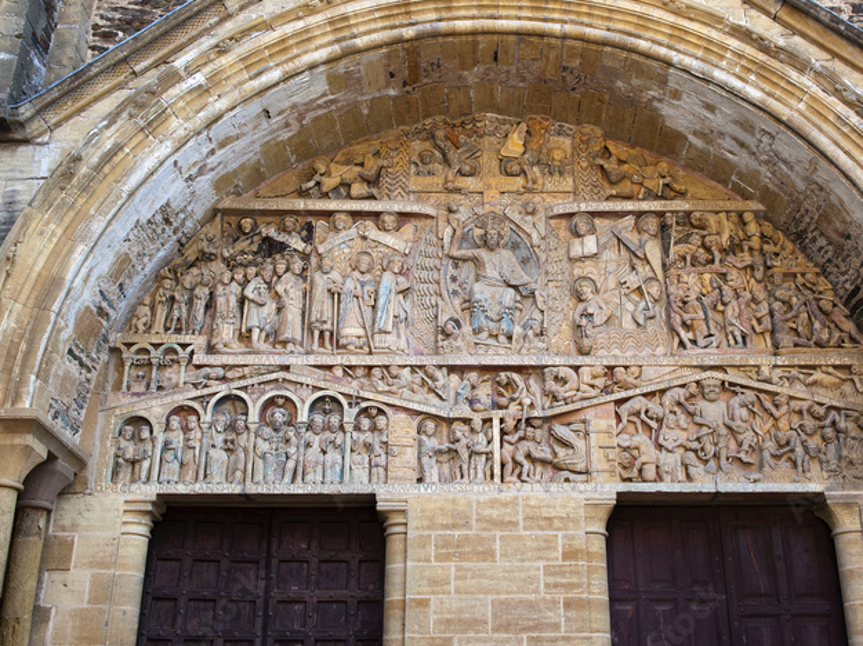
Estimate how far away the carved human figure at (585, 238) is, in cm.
781.2
